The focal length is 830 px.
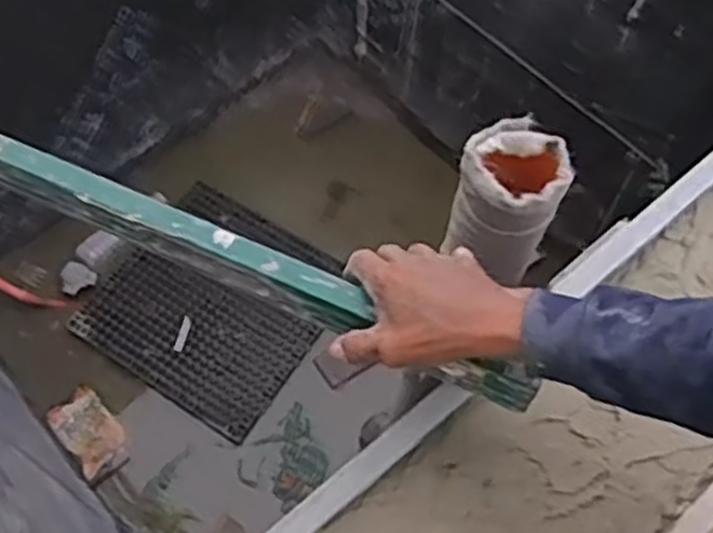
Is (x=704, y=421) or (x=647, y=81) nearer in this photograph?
(x=704, y=421)

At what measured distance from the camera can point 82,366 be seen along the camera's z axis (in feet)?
6.210

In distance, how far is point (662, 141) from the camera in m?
1.527

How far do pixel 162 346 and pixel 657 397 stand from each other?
5.021ft

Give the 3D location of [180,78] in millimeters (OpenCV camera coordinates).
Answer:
(-424, -456, 2003)

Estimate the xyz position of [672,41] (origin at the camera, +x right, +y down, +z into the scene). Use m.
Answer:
(0.517, -0.369, 1.372)

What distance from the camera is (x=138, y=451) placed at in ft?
5.860

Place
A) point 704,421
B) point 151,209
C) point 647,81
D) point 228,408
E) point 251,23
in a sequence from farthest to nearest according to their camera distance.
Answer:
point 251,23 → point 228,408 → point 647,81 → point 151,209 → point 704,421

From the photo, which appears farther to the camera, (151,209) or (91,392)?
(91,392)

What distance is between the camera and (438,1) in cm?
179.5

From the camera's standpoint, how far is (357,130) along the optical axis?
7.162 feet

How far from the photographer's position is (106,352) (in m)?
1.899

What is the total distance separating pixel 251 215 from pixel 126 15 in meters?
0.554

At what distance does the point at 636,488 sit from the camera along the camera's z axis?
0.660m

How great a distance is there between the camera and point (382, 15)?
2.015 metres

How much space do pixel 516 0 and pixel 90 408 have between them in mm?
1243

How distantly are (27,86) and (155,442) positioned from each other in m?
0.807

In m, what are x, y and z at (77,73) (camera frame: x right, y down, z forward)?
(-0.610, -0.421, 1.807)

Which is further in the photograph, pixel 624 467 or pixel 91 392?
pixel 91 392

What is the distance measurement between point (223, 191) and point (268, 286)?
1.505 m

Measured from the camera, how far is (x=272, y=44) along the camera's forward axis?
7.022ft

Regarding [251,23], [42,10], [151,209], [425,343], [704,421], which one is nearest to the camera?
[704,421]

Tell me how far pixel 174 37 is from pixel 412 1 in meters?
0.550
